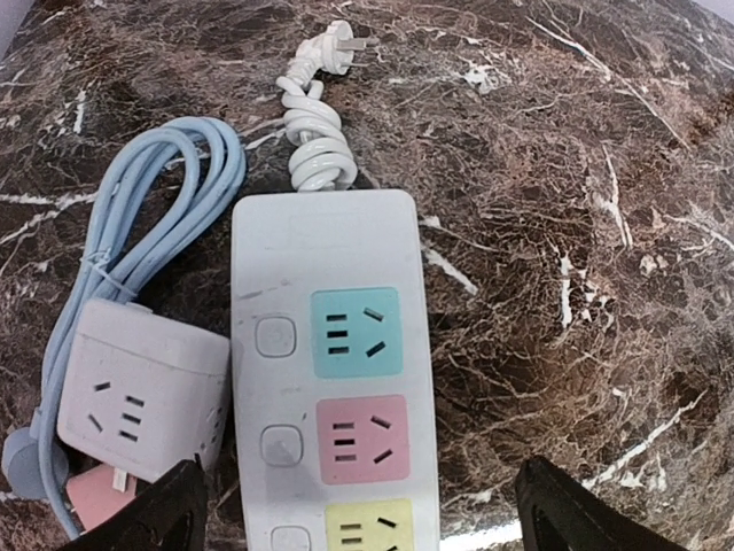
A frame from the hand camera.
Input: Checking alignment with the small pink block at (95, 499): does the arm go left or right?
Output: Left.
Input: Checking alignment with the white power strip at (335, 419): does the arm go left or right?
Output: Left.
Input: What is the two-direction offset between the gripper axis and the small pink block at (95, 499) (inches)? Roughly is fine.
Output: Left: 5 inches, down: 2 inches.
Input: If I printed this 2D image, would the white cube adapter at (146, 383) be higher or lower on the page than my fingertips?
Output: Higher.
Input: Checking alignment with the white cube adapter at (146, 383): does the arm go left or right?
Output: Left.
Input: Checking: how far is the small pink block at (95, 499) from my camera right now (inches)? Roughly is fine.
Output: 5 inches.
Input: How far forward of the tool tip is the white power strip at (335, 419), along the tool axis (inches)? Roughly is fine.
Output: 2 inches.
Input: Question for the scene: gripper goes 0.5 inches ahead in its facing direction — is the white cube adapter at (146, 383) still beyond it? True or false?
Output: True.
